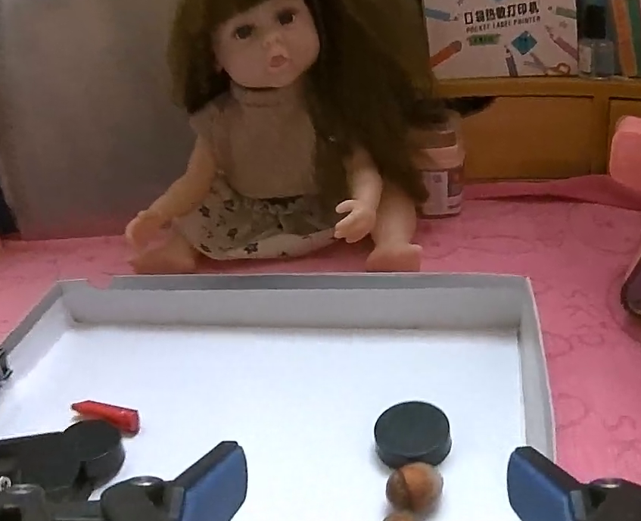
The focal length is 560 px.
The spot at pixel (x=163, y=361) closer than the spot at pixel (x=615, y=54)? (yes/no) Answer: yes
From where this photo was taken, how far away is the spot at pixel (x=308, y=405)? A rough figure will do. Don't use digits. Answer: two hundred sixty-nine millimetres
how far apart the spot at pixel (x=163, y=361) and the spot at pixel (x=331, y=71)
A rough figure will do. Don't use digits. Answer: two hundred nine millimetres
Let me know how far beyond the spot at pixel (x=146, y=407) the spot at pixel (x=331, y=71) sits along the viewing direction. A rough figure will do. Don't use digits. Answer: seventy-one millimetres
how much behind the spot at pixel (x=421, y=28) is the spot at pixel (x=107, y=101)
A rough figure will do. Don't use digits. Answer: eighty-six millimetres
